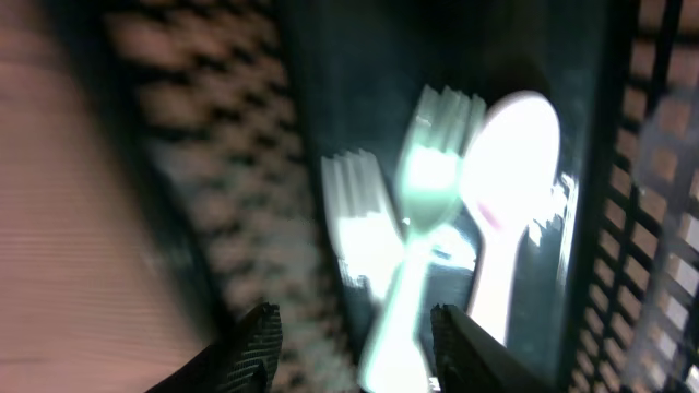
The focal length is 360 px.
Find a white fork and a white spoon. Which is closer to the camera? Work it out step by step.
White fork: at (363, 228), depth: about 16.2 cm
White spoon: at (510, 159), depth: about 13.3 cm
Depths: 13.3 < 16.2
Closer: white spoon
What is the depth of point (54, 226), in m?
0.197
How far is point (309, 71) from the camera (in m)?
0.134
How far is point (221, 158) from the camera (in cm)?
15.9
